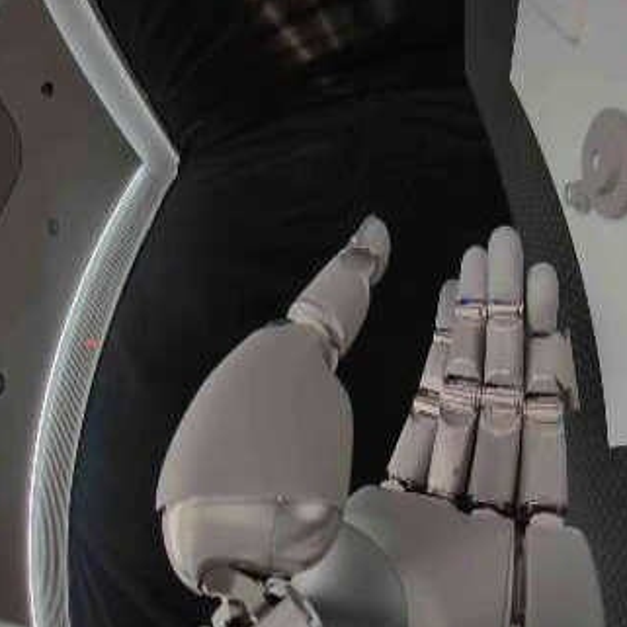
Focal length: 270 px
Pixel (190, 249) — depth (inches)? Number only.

43.4

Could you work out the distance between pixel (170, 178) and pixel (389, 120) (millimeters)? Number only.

1336

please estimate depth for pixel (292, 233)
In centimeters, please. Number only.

85.7

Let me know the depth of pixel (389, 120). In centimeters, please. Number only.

86.9

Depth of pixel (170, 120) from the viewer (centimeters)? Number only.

142.9

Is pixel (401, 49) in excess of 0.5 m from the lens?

yes

